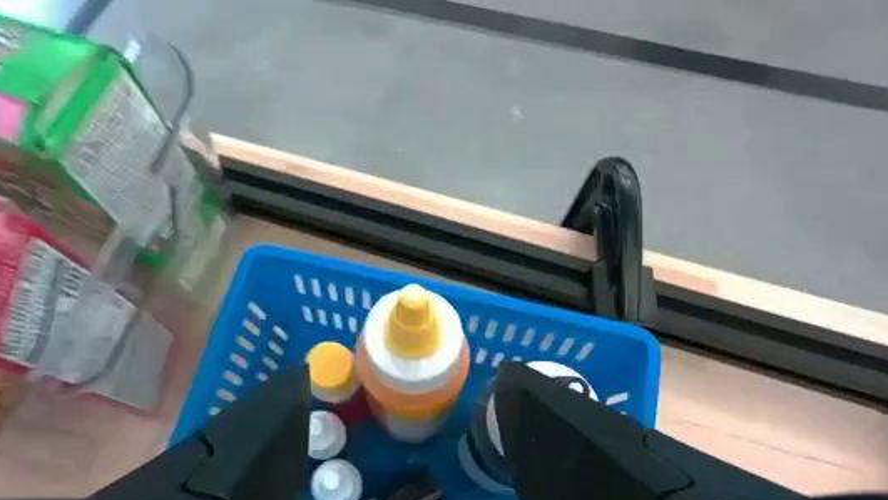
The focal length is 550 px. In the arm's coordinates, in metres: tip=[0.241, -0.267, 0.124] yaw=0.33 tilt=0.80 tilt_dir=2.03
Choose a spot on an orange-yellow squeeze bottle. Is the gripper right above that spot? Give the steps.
Orange-yellow squeeze bottle: at (412, 358)
Going straight down, the gripper lands at: (429, 472)
Gap right in the image ~ -0.002 m
Gap up in the image ~ 0.021 m
Image right, in the arm's axes = (cos(yaw), sin(yaw)) = (cos(0.33), sin(0.33)) = (0.946, 0.324)
Image up, in the arm's axes = (-sin(yaw), cos(yaw)) = (-0.324, 0.946)
Move = gap right * image right + gap up * image up = -0.002 * (0.946, 0.324) + 0.021 * (-0.324, 0.946) = (-0.009, 0.019) m
Goal = tip + move = (0.241, -0.267) + (-0.009, 0.019) = (0.232, -0.248) m
Length of the move = sqrt((-0.009)**2 + 0.019**2) = 0.021 m
Lined up (within 0.02 m)? 0.021 >= 0.02, so no
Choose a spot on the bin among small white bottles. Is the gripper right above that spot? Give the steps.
Bin among small white bottles: at (328, 460)
Going straight down, the gripper lands at: (429, 472)
Gap right in the image ~ -0.040 m
Gap up in the image ~ 0.004 m
Image right, in the arm's axes = (cos(yaw), sin(yaw)) = (cos(0.33), sin(0.33)) = (0.946, 0.324)
Image up, in the arm's axes = (-sin(yaw), cos(yaw)) = (-0.324, 0.946)
Move = gap right * image right + gap up * image up = -0.040 * (0.946, 0.324) + 0.004 * (-0.324, 0.946) = (-0.039, -0.009) m
Goal = tip + move = (0.241, -0.267) + (-0.039, -0.009) = (0.202, -0.276) m
Length of the move = sqrt((-0.039)**2 + (-0.009)**2) = 0.040 m
Lined up (within 0.02 m)? 0.040 >= 0.02, so no
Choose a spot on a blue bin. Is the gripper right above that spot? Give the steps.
Blue bin: at (251, 301)
Going straight down, the gripper lands at: (429, 472)
Gap right in the image ~ -0.066 m
Gap up in the image ~ 0.061 m
Image right, in the arm's axes = (cos(yaw), sin(yaw)) = (cos(0.33), sin(0.33)) = (0.946, 0.324)
Image up, in the arm's axes = (-sin(yaw), cos(yaw)) = (-0.324, 0.946)
Move = gap right * image right + gap up * image up = -0.066 * (0.946, 0.324) + 0.061 * (-0.324, 0.946) = (-0.082, 0.036) m
Goal = tip + move = (0.241, -0.267) + (-0.082, 0.036) = (0.159, -0.231) m
Length of the move = sqrt((-0.082)**2 + 0.036**2) = 0.090 m
Lined up (within 0.02 m)? 0.090 >= 0.02, so no
